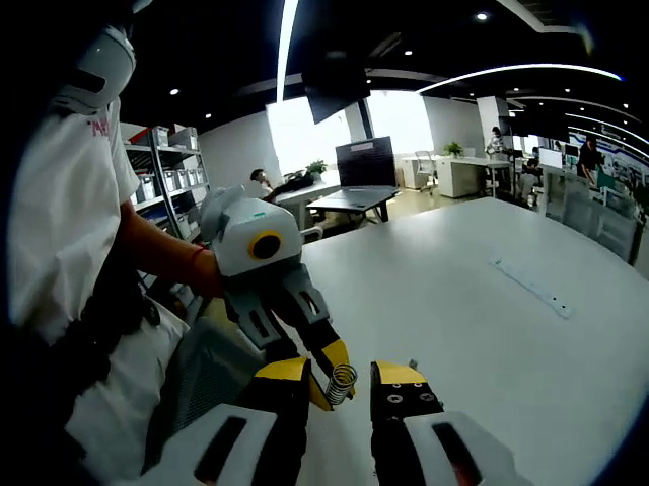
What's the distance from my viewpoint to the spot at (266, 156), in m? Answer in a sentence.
From where the picture was taken, the spot at (266, 156) is about 3.693 meters away.
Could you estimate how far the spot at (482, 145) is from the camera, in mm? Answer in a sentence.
The camera sees the spot at (482, 145) at a depth of 4245 millimeters.
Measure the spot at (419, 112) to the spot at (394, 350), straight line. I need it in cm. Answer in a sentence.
A string stretched from the spot at (419, 112) to the spot at (394, 350) would measure 531.8 centimeters.
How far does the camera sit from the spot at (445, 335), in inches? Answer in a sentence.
Seen from the camera, the spot at (445, 335) lies at a depth of 13.0 inches.
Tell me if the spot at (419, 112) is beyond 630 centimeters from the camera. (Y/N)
N
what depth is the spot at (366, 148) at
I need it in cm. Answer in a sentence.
Looking through the camera, the spot at (366, 148) is about 87.4 centimeters away.
